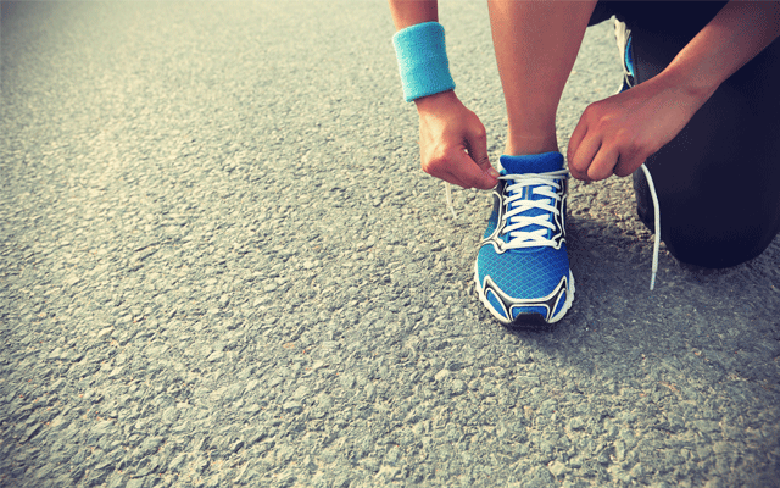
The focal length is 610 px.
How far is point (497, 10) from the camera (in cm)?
59.8
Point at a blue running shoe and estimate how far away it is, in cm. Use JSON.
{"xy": [527, 243], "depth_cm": 63.7}
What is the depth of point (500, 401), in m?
0.561
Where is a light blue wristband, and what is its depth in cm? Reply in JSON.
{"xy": [422, 60], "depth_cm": 63.5}
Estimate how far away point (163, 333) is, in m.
0.658
